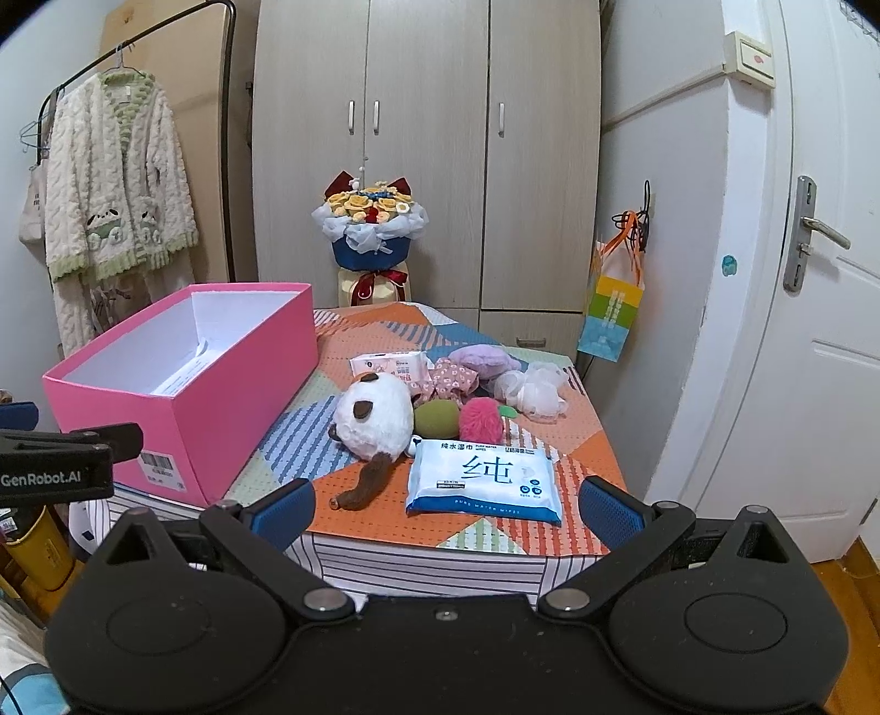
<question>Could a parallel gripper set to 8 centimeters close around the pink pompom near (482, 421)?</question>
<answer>Yes</answer>
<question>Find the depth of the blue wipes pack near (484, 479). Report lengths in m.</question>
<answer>That's 0.321 meters.</answer>
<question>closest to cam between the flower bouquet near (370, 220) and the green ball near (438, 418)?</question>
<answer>the green ball</answer>
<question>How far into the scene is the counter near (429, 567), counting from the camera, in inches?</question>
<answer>Looks like 11.4 inches.</answer>
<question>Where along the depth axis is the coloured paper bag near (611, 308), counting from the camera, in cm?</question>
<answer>It's 83.6 centimeters away.</answer>
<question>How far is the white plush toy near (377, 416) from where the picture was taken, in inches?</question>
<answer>It's 13.7 inches away.</answer>
